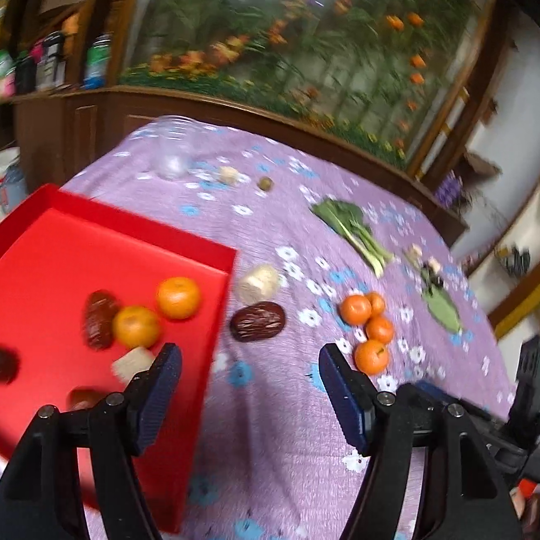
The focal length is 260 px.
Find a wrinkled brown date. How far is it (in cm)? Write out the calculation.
Location: (264, 319)
Opposite edges: (230, 328), (285, 314)
Size in the image = √((285 - 230)² + (328 - 314)²) = 57 px
True size ≈ 4.9 cm
Distance from the camera = focal length × true size / size in the image = 260 × 4.9 / 57 = 22.4 cm
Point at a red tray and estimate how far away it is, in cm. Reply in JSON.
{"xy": [52, 276], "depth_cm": 17.8}
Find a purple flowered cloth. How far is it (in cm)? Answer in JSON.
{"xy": [278, 471], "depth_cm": 14.6}
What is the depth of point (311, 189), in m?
0.483
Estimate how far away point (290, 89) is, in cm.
102.8
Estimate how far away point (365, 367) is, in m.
0.215
